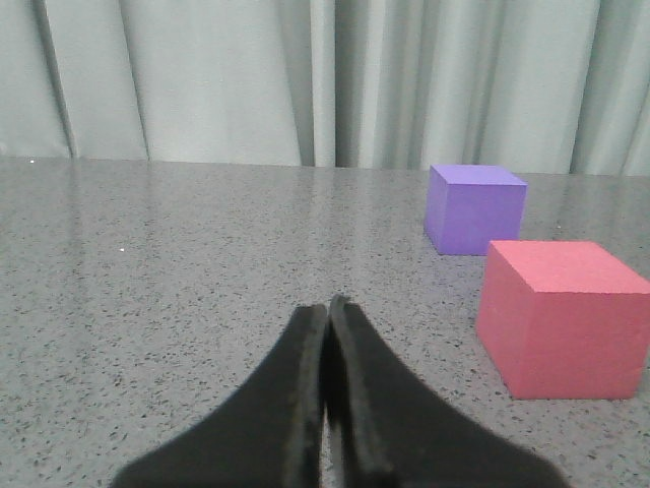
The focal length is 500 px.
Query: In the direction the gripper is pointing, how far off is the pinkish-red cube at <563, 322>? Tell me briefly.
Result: 0.100 meters ahead.
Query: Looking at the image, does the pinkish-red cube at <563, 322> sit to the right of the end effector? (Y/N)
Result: Y
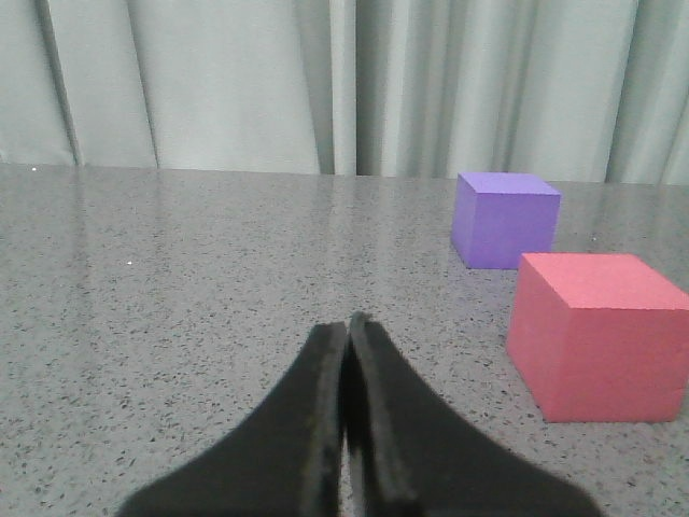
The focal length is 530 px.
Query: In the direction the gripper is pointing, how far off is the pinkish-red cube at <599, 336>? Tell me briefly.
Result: 0.099 meters ahead.
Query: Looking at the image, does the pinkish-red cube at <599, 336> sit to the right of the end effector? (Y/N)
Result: Y
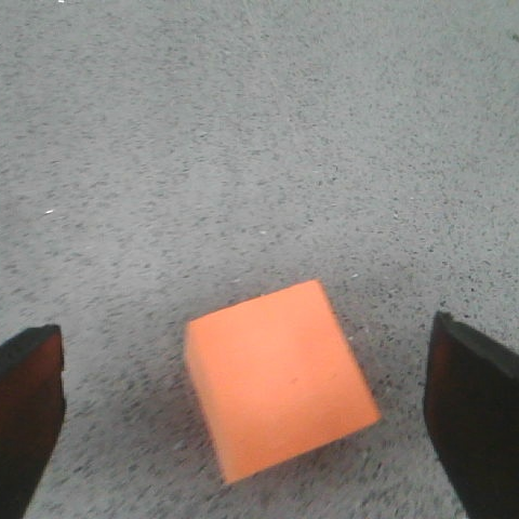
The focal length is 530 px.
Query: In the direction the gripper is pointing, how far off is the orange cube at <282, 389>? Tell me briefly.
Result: 0.075 meters ahead.
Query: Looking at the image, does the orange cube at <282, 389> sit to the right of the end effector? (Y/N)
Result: Y
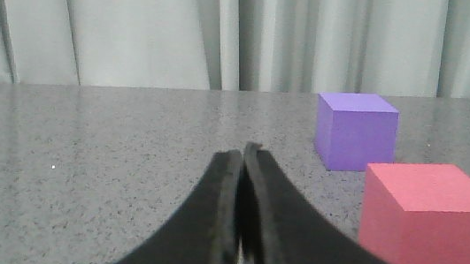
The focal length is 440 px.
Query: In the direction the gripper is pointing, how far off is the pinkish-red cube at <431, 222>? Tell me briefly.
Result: 0.093 meters ahead.
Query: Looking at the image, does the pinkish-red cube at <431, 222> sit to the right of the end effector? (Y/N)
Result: Y
